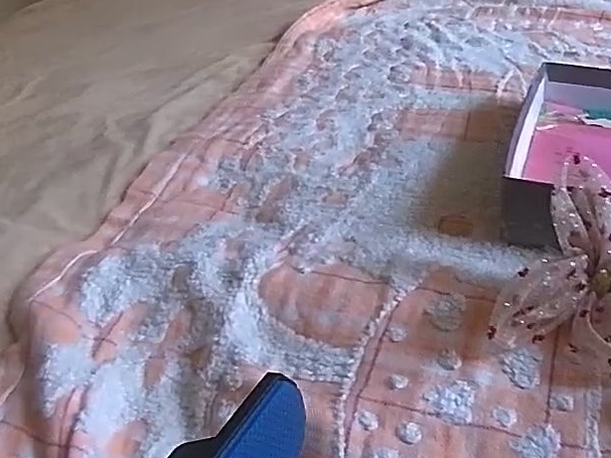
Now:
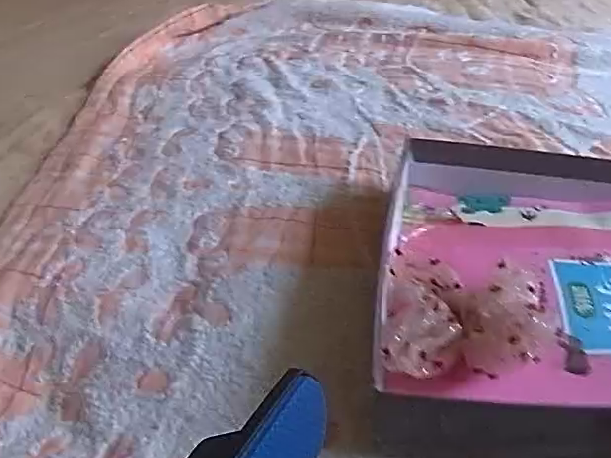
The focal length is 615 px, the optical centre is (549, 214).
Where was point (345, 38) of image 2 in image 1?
[494, 11]
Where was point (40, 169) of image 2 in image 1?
[238, 87]
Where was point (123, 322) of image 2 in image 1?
[313, 167]
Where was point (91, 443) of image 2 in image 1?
[281, 231]
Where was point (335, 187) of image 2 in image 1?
[485, 100]
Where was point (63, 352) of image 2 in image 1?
[261, 185]
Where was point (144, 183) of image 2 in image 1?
[330, 95]
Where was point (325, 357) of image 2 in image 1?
[469, 187]
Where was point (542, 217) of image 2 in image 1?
out of view
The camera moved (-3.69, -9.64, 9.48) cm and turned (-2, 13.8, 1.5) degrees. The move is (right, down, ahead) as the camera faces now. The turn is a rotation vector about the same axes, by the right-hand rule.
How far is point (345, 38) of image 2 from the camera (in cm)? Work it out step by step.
In image 1: (494, 11)
Lens distortion: too large to triangulate
Estimated depth: about 64.0 cm
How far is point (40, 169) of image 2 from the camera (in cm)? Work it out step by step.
In image 1: (238, 87)
Lens distortion: too large to triangulate
Estimated depth: about 34.7 cm
